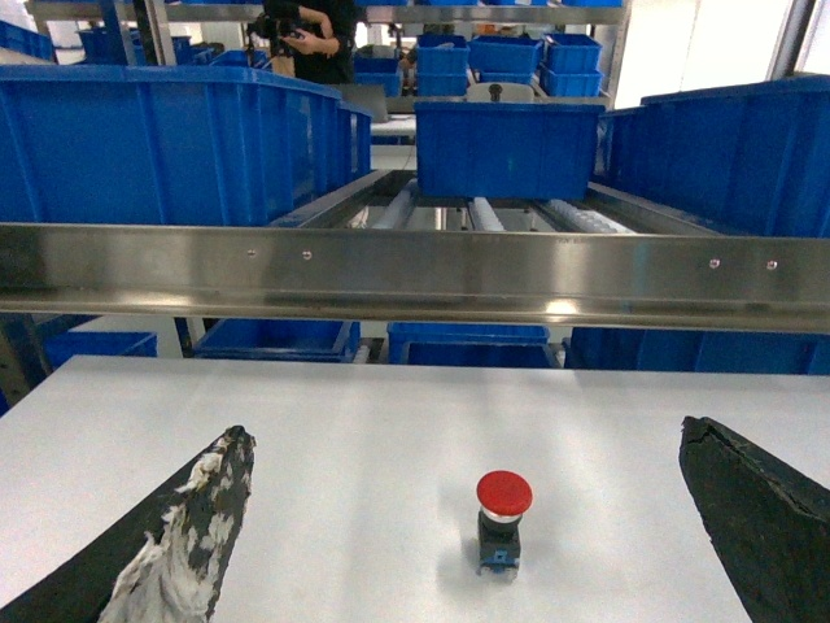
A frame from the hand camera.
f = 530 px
What forward advance puts the fingertips level with the red button at (501, 517)? In m, please. Return JSON.
=> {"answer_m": 0.162}
Before grasping the red button at (501, 517), should you move the gripper right? Return JSON.
=> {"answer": true}
In the gripper's frame of reference, is the red button at (501, 517) up or down from the jaws' axis, and how much? In m, please. Return JSON. Count up as positive.
=> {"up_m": -0.223}
